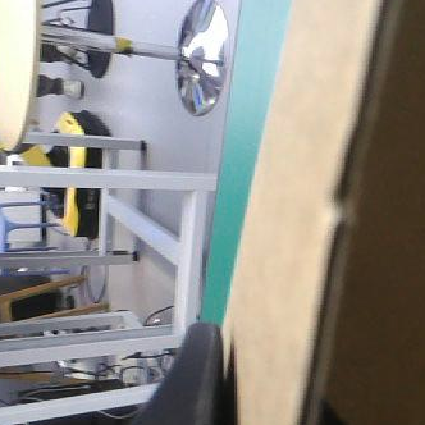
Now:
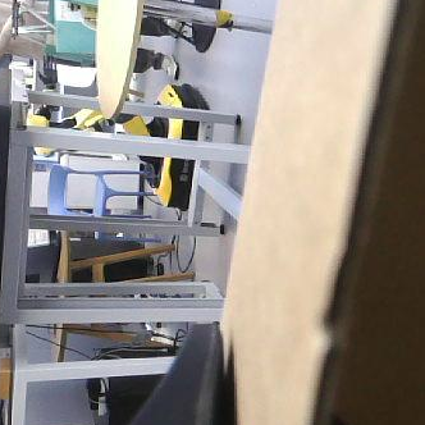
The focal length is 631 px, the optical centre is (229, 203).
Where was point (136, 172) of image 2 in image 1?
[36, 202]
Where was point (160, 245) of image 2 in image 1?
[69, 276]
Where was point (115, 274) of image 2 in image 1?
[23, 312]
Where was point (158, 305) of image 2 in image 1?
[72, 341]
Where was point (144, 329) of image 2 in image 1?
[58, 367]
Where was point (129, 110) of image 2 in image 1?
[28, 140]
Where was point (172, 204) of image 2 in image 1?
[80, 233]
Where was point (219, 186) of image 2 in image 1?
[130, 212]
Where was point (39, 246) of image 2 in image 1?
out of view
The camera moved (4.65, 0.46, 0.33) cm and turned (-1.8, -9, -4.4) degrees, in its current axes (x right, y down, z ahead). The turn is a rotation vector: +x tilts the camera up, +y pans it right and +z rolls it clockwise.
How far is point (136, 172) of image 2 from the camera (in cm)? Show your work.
Same point in image 1: (36, 202)
Lens distortion: small
With the camera's turn undone = (36, 202) rotated by (1.8, 9, 4.4) degrees = (141, 172)
Disparity in x = 141 - 136 = 5 px, too small to triangulate
Depth ≈ 376.0 cm
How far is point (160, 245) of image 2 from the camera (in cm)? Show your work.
Same point in image 1: (69, 276)
Lens distortion: small
With the camera's turn undone = (69, 276) rotated by (1.8, 9, 4.4) degrees = (167, 246)
Disparity in x = 167 - 160 = 7 px, too small to triangulate
Depth ≈ 373.6 cm
